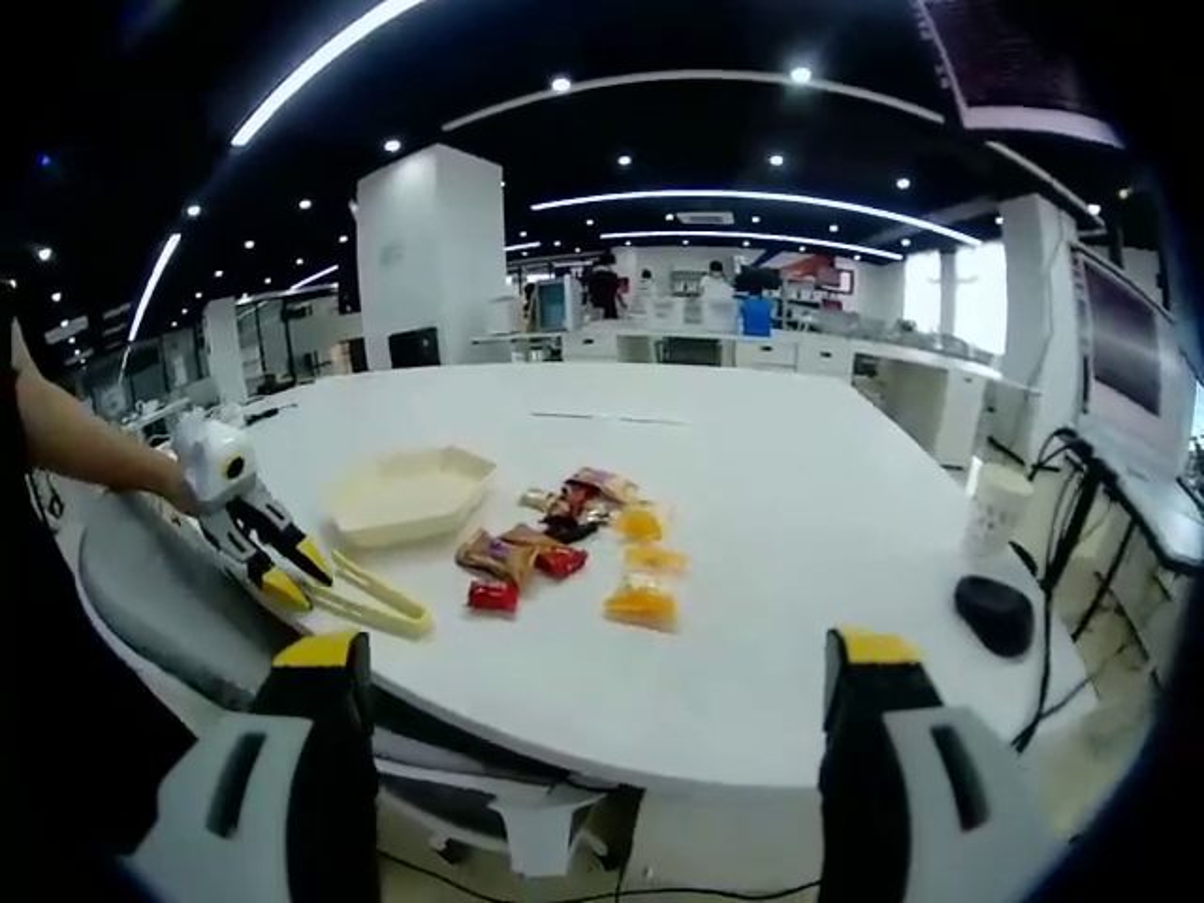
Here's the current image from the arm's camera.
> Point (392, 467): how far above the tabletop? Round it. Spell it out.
Two centimetres
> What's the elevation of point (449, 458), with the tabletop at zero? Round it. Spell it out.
Two centimetres
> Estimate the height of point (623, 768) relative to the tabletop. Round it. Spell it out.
Zero centimetres
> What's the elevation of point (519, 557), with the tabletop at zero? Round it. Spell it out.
Two centimetres
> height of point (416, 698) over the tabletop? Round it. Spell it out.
Zero centimetres
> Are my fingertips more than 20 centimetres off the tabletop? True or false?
False
